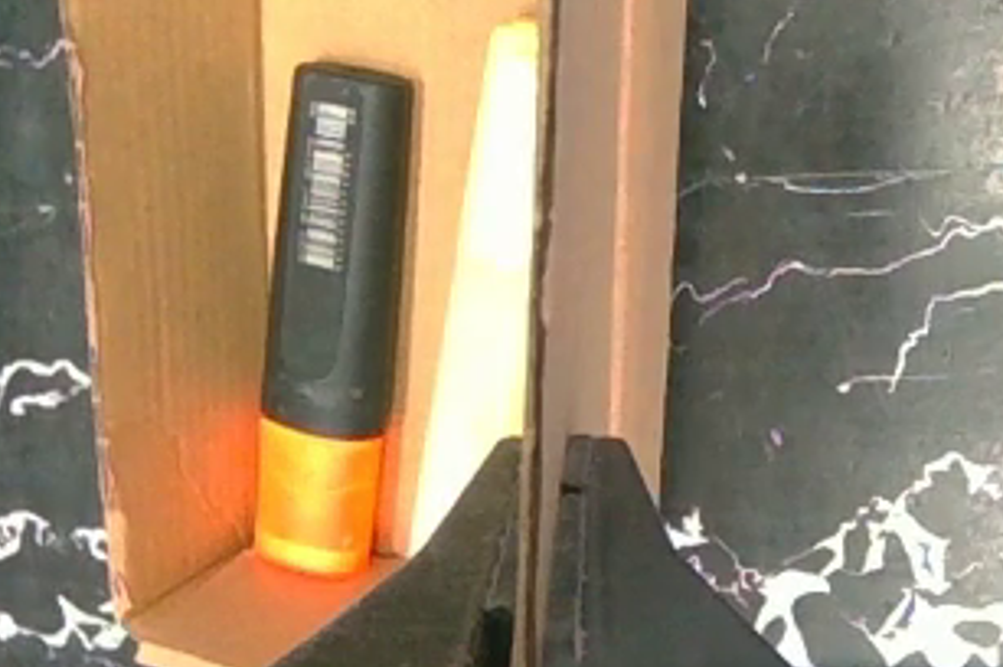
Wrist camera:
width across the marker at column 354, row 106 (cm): 2.5
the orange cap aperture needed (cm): 2.4
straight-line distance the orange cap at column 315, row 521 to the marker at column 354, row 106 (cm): 8.4
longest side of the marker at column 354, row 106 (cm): 10.2
